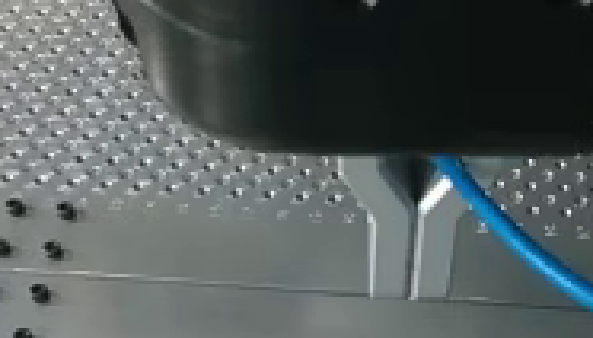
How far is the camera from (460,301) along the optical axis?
0.533 metres

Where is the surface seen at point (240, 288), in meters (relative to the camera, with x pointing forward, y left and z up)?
(0.541, 0.031, -0.067)

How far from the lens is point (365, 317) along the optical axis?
0.526 meters

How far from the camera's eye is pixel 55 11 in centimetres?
71.4

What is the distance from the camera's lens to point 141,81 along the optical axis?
0.661 meters

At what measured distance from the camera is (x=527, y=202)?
0.583m

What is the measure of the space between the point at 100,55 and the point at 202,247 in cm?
18.8

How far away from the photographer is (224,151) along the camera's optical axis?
0.616 metres

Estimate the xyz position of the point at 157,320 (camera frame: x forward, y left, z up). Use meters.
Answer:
(0.527, 0.075, -0.083)

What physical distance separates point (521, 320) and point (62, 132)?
1.021 ft

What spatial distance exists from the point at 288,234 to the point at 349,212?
40 millimetres

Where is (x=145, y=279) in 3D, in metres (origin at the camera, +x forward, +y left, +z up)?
(0.547, 0.085, -0.062)

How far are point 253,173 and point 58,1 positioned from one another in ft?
0.740

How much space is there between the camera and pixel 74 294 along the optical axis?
539 millimetres

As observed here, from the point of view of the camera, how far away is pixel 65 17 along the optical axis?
0.708 meters

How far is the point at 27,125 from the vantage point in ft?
2.074
